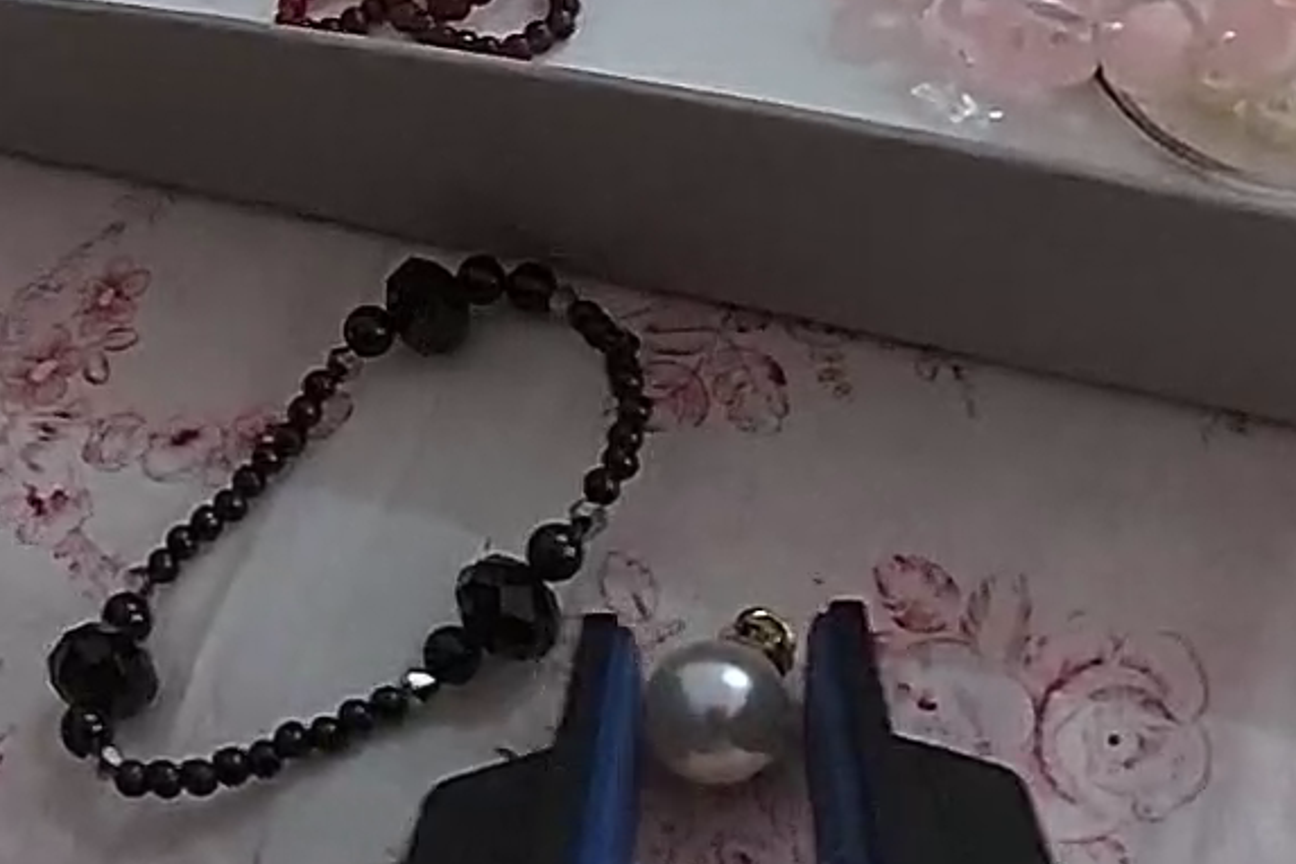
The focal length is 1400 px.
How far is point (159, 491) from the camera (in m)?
0.144
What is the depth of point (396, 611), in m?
0.134
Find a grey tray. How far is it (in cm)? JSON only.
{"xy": [955, 252], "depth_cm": 13.3}
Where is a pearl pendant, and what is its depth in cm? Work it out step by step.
Pixel: (722, 715)
Edges: (721, 632), (721, 788)
Apparent size = 788 - 632 = 156 px
Real size ≈ 1.4 cm
Distance = focal length × real size / apparent size = 1400 × 1.4 / 156 = 12.6 cm
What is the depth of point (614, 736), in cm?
10.1
